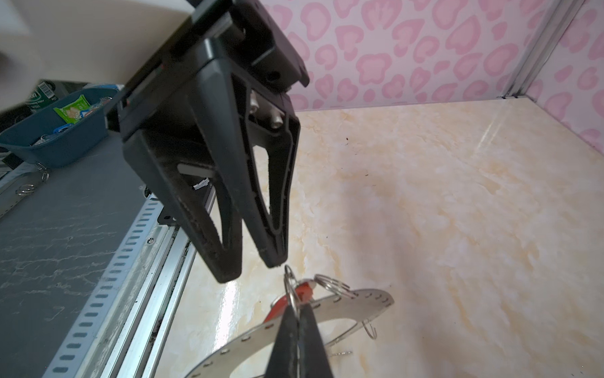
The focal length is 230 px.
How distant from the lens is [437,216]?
0.36m

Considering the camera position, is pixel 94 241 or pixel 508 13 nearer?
pixel 94 241

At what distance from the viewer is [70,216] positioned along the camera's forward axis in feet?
1.33

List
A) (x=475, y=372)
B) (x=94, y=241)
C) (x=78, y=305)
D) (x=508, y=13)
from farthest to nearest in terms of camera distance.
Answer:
1. (x=508, y=13)
2. (x=94, y=241)
3. (x=78, y=305)
4. (x=475, y=372)

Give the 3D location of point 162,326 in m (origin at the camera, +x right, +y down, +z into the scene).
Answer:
(-0.178, 0.163, 0.283)

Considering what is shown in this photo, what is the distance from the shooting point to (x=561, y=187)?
15.08 inches

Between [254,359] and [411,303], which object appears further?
[411,303]

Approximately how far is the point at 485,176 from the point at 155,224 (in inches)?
22.85

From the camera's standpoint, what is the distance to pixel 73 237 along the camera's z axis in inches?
14.79

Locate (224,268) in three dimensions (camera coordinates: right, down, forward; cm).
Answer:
(-3.9, 3.7, 11.2)

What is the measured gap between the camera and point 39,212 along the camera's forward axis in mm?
418

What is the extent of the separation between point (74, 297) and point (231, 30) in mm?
418

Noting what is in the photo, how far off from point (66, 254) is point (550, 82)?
1.02 metres

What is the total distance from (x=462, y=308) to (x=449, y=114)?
421mm

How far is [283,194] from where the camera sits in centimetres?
12.0

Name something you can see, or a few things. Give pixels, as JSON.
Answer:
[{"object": "red-orange tag", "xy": [304, 289]}, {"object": "blue bin", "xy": [51, 135]}]

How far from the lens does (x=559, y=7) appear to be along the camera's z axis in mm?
489

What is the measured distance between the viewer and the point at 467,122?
0.51 meters
